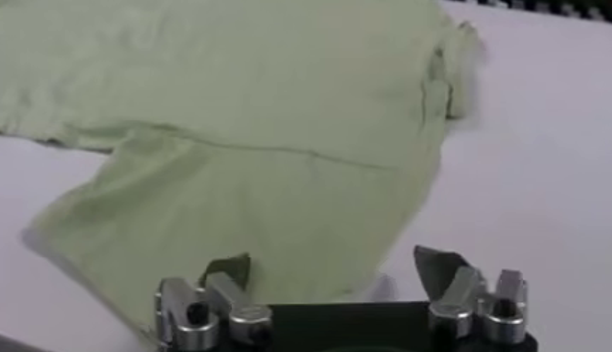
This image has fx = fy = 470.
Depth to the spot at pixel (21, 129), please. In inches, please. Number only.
14.1
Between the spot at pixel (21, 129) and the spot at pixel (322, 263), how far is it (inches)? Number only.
10.1
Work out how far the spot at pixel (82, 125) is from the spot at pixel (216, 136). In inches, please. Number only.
4.1
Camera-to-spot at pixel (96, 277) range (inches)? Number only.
9.9
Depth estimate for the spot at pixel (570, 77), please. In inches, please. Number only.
18.1
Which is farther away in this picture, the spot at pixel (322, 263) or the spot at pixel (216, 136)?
spot at pixel (216, 136)
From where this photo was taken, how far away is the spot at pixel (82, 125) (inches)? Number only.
14.3
